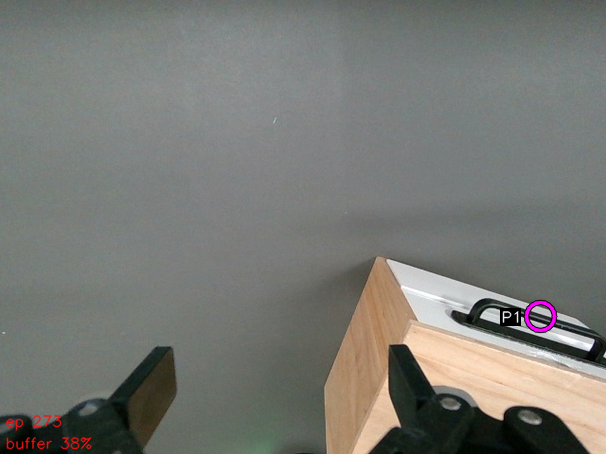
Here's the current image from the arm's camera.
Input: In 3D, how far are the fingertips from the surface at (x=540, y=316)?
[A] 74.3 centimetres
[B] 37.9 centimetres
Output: [B] 37.9 centimetres
